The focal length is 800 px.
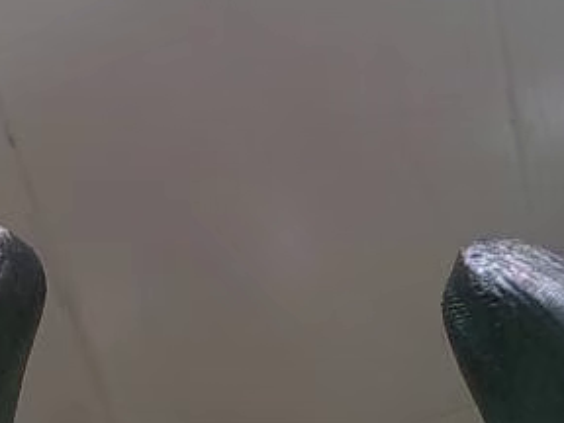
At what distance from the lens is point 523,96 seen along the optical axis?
34.5 centimetres

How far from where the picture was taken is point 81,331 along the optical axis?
0.318 m

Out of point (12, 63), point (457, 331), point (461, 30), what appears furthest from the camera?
point (461, 30)

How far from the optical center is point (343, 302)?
0.347m

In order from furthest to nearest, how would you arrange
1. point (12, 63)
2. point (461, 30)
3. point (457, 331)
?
point (461, 30), point (12, 63), point (457, 331)

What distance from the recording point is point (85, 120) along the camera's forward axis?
0.294 m

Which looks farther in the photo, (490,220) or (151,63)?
(490,220)

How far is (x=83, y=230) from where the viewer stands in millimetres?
306

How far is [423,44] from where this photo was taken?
0.324 m

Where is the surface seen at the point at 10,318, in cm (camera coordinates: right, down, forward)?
(-3.2, 1.3, 9.1)

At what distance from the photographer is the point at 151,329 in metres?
0.326

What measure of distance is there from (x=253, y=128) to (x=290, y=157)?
0.066 feet

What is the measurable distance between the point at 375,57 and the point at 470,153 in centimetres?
6.2

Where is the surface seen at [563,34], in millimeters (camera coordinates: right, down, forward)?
(116, -74, 341)

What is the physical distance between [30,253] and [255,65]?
215mm

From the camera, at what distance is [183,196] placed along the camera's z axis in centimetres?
31.3

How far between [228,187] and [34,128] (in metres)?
0.079

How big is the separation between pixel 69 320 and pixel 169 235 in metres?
0.053

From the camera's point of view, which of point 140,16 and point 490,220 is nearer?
point 140,16

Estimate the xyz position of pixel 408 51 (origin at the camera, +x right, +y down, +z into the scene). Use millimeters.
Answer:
(50, -64, 323)

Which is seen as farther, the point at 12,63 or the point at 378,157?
the point at 378,157

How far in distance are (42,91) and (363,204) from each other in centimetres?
13.9

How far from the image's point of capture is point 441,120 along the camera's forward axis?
0.336m
